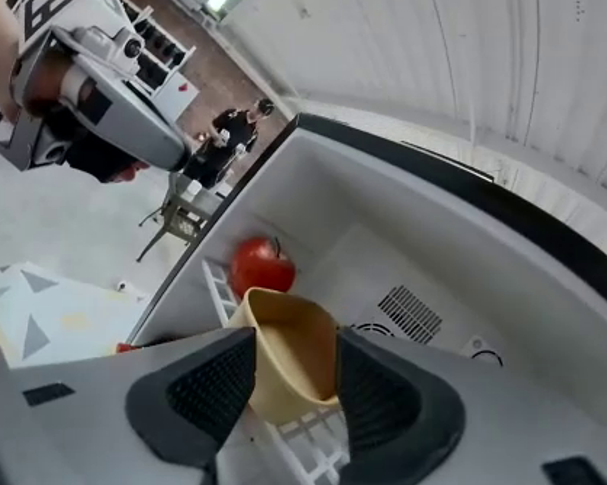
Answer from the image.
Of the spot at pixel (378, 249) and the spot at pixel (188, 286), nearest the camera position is the spot at pixel (188, 286).
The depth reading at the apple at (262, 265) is 24.5 cm.
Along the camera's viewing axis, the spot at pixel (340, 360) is 9.7 cm out.
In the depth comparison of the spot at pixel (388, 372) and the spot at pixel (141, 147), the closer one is the spot at pixel (388, 372).
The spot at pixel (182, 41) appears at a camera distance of 242.3 cm.
